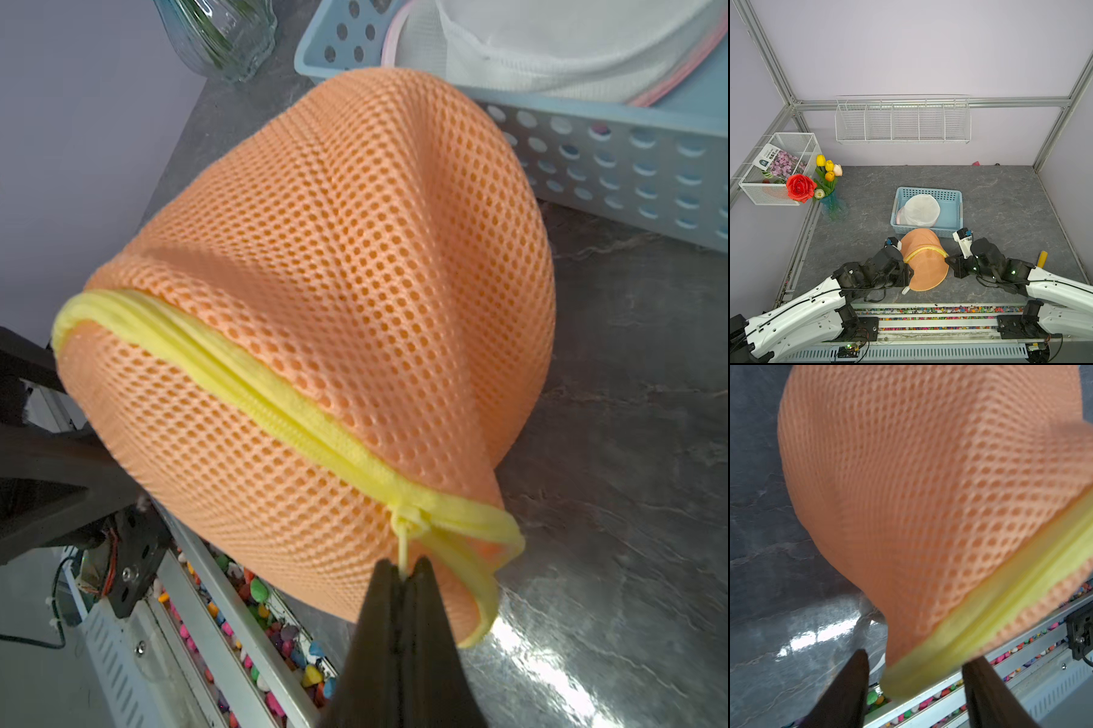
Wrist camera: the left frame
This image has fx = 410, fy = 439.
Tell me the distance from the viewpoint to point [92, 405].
109 mm

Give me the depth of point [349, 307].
97 mm

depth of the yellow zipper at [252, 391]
86 mm

